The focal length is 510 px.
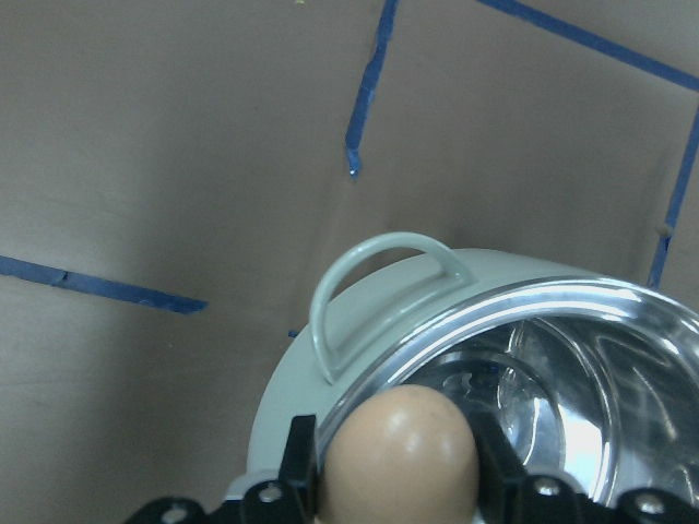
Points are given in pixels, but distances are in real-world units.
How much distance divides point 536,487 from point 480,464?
29 mm

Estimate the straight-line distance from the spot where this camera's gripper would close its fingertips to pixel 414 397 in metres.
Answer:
0.025

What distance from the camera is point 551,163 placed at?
335mm

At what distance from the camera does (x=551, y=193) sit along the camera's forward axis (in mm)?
336

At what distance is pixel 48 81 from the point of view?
26.8 cm

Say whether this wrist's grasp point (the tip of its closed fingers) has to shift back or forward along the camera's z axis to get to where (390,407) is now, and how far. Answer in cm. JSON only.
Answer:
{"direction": "back", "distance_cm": 1.8}

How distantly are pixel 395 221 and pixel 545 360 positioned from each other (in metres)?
0.120

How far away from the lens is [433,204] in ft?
1.048

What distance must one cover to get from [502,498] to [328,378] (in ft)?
0.282

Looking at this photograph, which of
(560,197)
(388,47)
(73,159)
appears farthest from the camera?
(560,197)

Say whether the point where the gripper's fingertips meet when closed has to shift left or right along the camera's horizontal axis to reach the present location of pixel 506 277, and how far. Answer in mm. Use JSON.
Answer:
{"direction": "right", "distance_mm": 46}

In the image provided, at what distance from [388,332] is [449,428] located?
0.057 m

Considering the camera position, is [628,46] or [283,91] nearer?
[283,91]

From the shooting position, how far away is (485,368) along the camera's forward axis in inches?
11.53

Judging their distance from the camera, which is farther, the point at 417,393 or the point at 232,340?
the point at 232,340

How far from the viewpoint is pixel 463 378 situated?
0.291m

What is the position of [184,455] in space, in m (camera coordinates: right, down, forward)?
(-0.101, 0.115, 0.298)

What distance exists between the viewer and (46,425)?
0.281 m

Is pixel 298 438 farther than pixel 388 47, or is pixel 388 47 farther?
pixel 388 47

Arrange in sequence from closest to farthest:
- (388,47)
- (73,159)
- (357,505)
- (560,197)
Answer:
(357,505)
(73,159)
(388,47)
(560,197)

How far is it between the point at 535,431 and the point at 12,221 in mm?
318

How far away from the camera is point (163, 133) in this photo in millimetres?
282

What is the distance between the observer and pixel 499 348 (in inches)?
11.44

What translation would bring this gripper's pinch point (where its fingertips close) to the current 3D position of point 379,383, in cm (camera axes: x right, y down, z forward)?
(-0.3, -1.4, 2.2)

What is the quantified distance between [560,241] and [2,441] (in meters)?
0.357

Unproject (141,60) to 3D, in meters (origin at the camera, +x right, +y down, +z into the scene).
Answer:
(-0.117, -0.110, 0.277)

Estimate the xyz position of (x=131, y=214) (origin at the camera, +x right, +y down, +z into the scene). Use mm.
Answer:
(-124, -26, 282)
